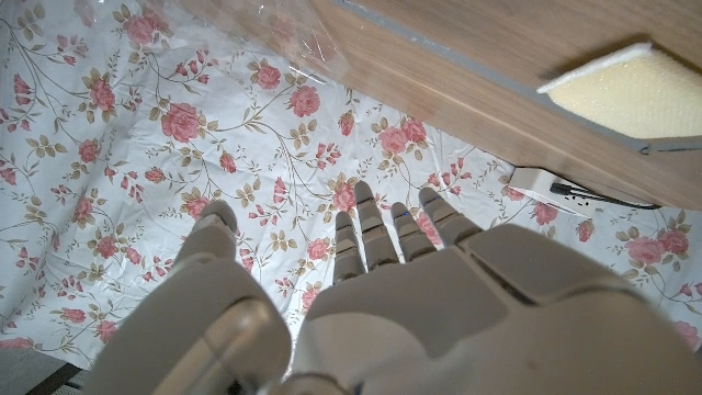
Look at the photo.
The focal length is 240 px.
Input: Which is the closer of the two, the surface at column 498, row 71 or the surface at column 81, row 47?
Output: the surface at column 498, row 71
Input: Which is the closer of the two, the surface at column 61, row 198 or the surface at column 407, row 51?
Output: the surface at column 407, row 51
Input: Which is the closer of the two, the surface at column 491, row 77 or the surface at column 414, row 131?
Output: the surface at column 491, row 77
Input: The surface at column 530, row 79 — depth? [centimetres]
Output: 24.0 centimeters
Input: What's the distance between the surface at column 407, row 51 and the surface at column 498, row 71? [centimetres]
Output: 9.9 centimeters
